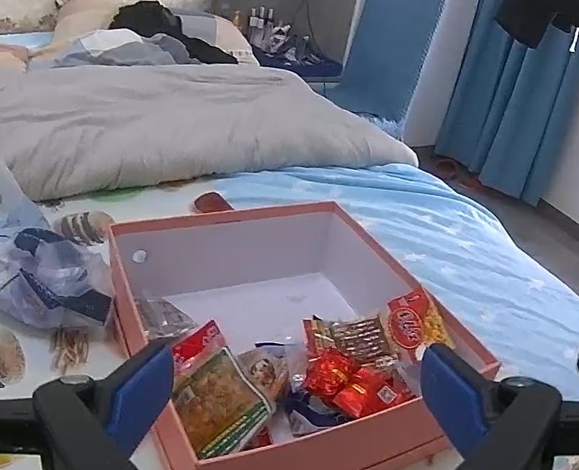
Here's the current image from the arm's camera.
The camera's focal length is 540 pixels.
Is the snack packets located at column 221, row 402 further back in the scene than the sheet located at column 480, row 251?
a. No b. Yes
a. No
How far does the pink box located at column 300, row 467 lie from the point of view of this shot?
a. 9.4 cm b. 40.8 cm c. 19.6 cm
b. 40.8 cm
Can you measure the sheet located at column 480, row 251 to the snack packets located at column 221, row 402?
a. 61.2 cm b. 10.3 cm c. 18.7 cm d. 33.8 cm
a. 61.2 cm
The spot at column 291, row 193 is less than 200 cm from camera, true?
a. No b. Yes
b. Yes
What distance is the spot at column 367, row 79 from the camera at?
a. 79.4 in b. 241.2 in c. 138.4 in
a. 79.4 in
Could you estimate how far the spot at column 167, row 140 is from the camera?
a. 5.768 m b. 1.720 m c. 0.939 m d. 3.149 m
c. 0.939 m
